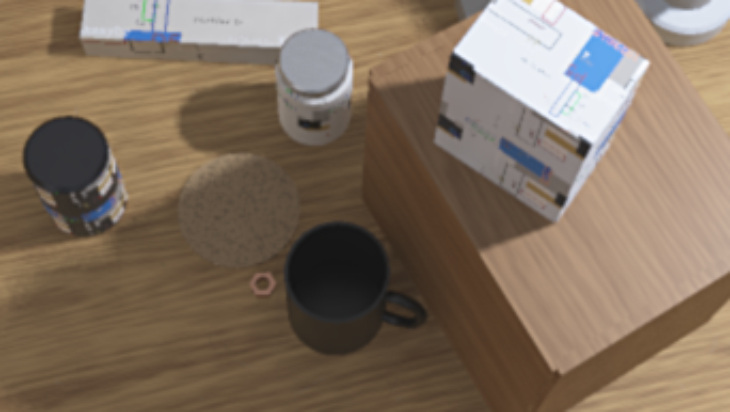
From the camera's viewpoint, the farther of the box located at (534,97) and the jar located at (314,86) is the jar.
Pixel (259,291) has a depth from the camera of 4.2ft.
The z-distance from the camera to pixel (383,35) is 4.5ft.
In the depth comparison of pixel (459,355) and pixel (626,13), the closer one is pixel (626,13).
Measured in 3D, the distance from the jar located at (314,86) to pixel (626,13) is 0.9ft.
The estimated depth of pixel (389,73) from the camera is 3.5ft.
